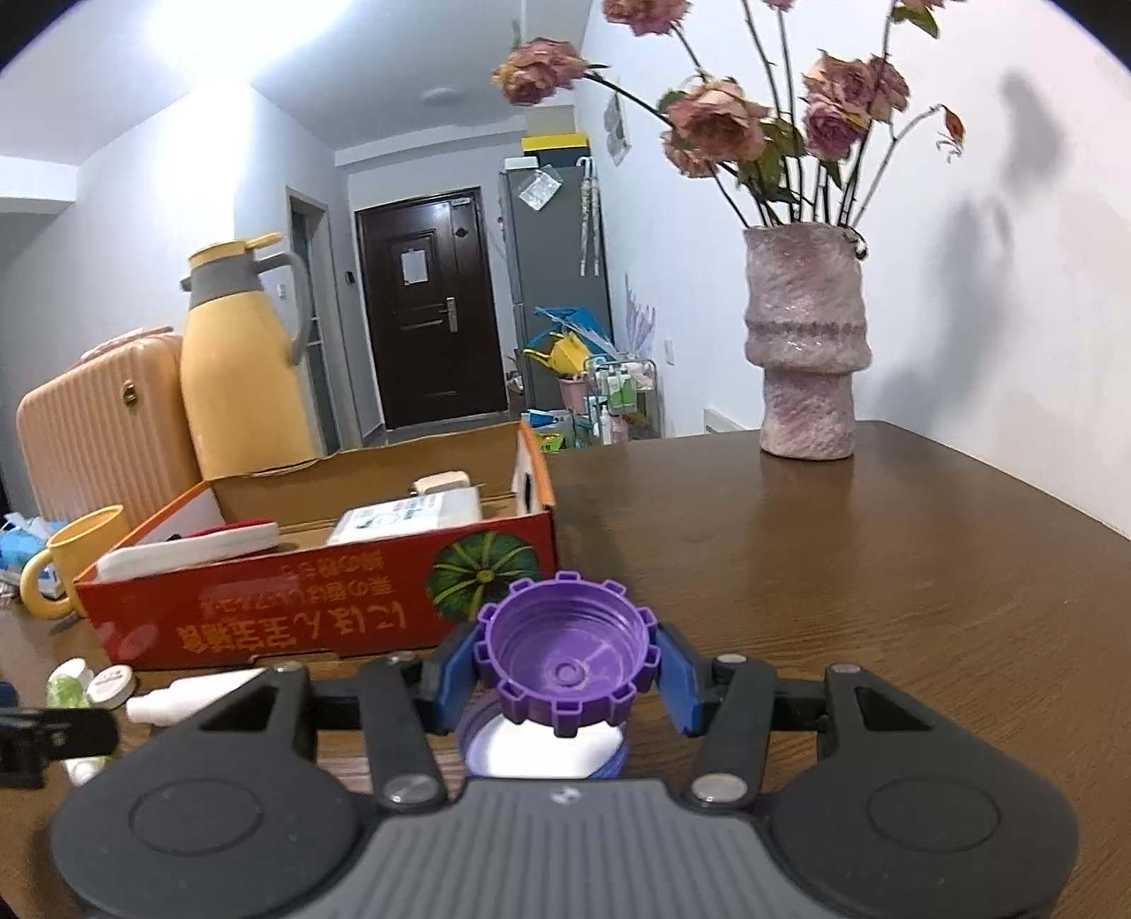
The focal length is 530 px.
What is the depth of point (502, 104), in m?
3.292
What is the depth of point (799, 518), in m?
0.387
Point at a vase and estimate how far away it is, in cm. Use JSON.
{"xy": [806, 326], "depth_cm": 44.5}
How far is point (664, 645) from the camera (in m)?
0.123
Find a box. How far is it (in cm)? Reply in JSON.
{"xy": [387, 594], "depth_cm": 26.2}
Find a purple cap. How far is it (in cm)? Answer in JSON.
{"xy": [567, 652], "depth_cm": 14.0}
